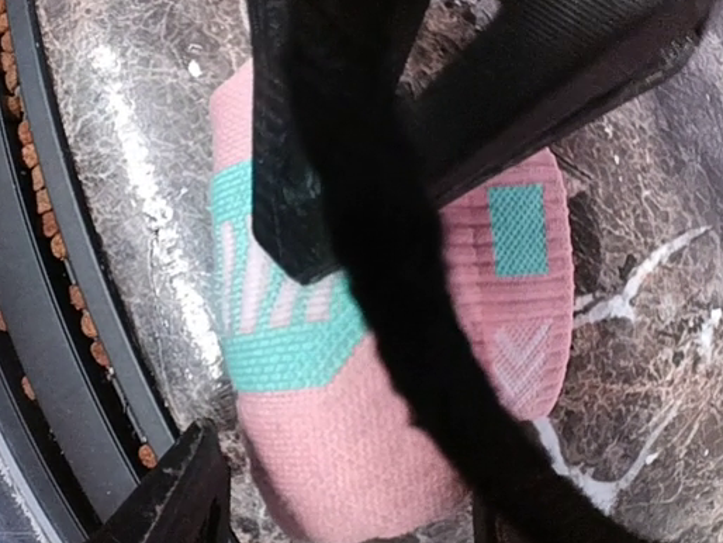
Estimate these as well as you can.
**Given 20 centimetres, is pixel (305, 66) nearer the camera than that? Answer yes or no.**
Yes

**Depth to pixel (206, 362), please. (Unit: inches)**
Roughly 4.8 inches

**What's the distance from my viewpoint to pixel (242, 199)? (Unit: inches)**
Roughly 3.6 inches

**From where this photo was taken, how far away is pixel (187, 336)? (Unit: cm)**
Roughly 12.2 centimetres

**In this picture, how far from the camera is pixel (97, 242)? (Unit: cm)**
Roughly 11.8 centimetres

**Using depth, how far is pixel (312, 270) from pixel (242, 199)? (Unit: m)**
Roughly 0.023 metres

